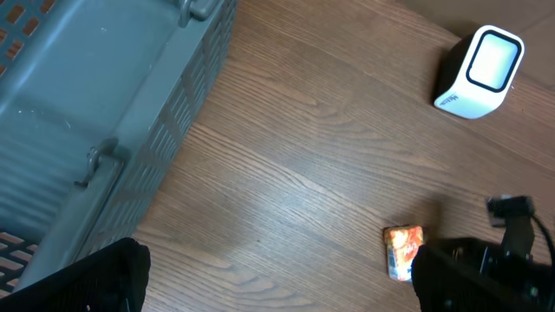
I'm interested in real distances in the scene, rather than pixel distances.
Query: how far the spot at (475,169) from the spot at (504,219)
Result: 0.169 m
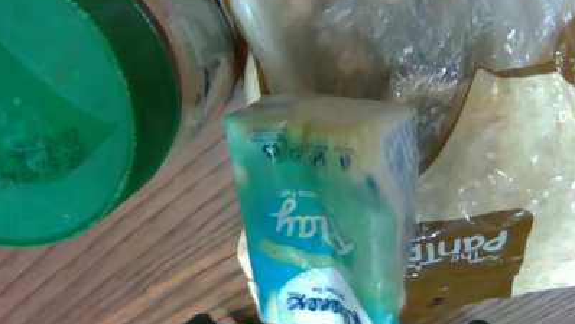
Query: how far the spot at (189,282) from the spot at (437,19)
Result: 0.153 m
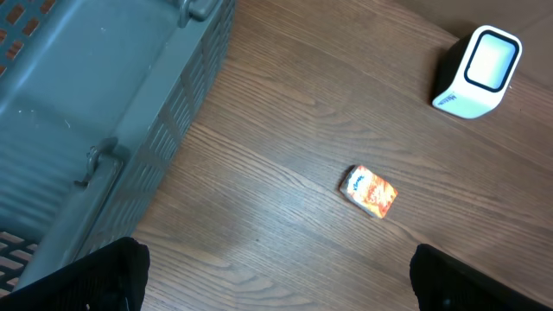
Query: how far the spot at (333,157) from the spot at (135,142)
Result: 0.326 m
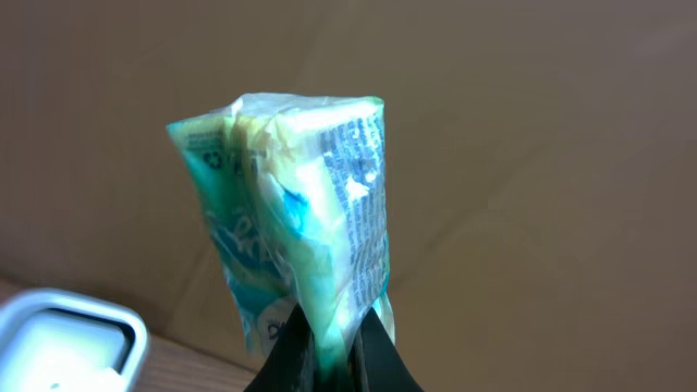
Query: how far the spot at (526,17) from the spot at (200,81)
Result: 0.186 m
